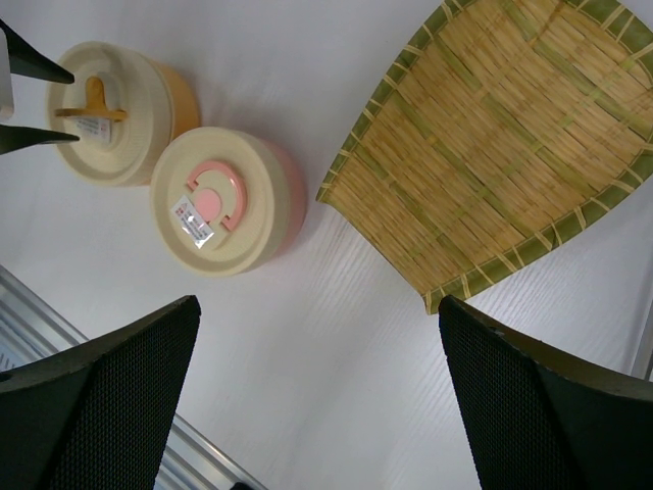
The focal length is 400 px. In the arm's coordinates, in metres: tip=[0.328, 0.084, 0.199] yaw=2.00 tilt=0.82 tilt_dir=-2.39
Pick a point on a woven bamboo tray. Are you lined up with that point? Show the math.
Woven bamboo tray: at (504, 132)
Spot straight below the gripper: (389, 253)
Offset right in the image ~ 0.078 m
Offset up in the image ~ 0.089 m
Image right, in the arm's axes = (cos(yaw), sin(yaw)) = (cos(2.00), sin(2.00)) = (-0.416, 0.909)
Image up, in the arm's axes = (-sin(yaw), cos(yaw)) = (-0.909, -0.416)
Move = offset right * image right + offset up * image up = 0.078 * (-0.416, 0.909) + 0.089 * (-0.909, -0.416) = (-0.113, 0.034) m
Goal = tip + move = (0.328, 0.084) + (-0.113, 0.034) = (0.215, 0.118) m
Length of the move = sqrt((-0.113)**2 + 0.034**2) = 0.118 m
Lined up (within 0.02 m)? 0.118 >= 0.02, so no
